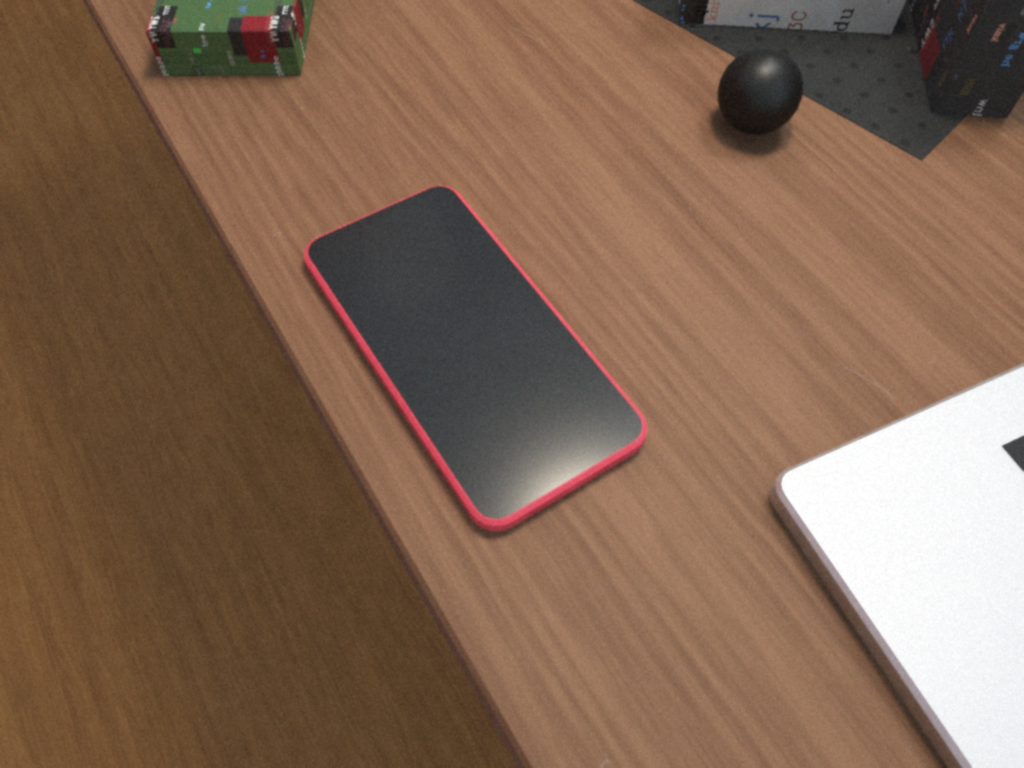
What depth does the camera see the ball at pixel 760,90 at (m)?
Around 0.388 m.
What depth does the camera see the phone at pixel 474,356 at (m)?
Around 0.338 m.
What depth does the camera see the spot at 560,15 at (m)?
Around 0.469 m.
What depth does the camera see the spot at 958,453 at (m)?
Around 0.312 m.
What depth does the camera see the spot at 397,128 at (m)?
Around 0.420 m.
